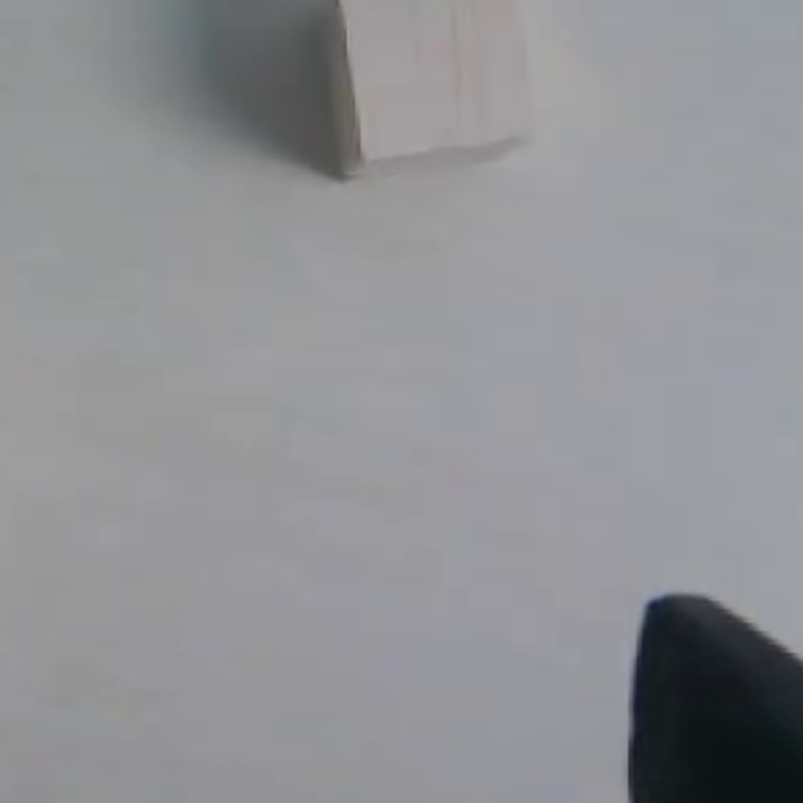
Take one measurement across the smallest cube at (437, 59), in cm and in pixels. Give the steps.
Actual size ≈ 4.0 cm
Endpoints: (334, 70), (522, 51)
Size in pixels = √((522 − 334)² + (70 − 51)²) = 189 px
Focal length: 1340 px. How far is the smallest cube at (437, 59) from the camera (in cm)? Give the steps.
Depth = focal length × actual size / size in pixels = 1340 × 4.0 / 189 = 28.4 cm
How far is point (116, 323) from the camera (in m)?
0.321
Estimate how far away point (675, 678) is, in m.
0.108
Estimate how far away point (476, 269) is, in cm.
32.5
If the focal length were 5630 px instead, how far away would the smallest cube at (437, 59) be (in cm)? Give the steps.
Depth = focal length × actual size / size in pixels = 5630 × 4.0 / 189 = 119.2 cm
